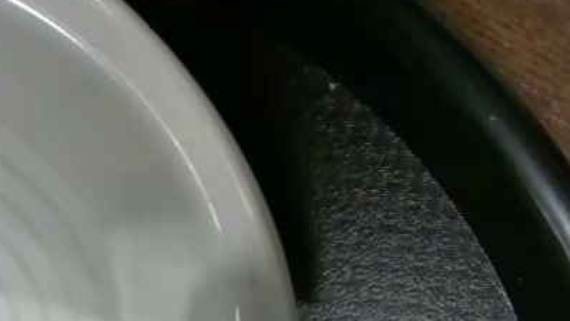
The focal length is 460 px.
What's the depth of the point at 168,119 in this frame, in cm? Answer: 9.4 centimetres
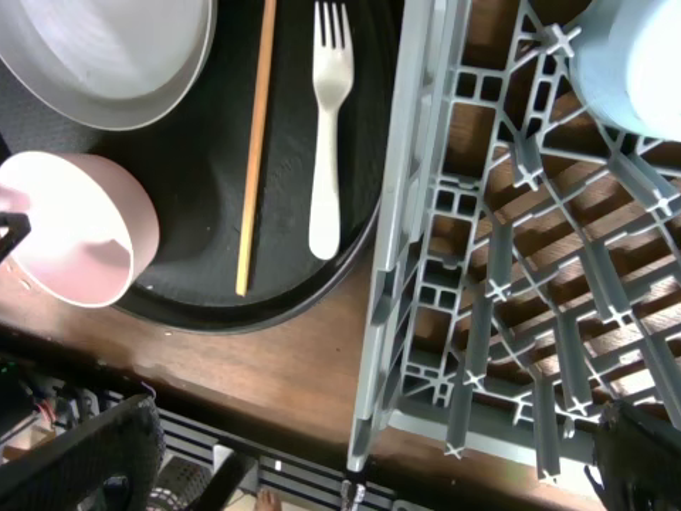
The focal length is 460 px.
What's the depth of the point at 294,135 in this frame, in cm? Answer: 30.7 centimetres
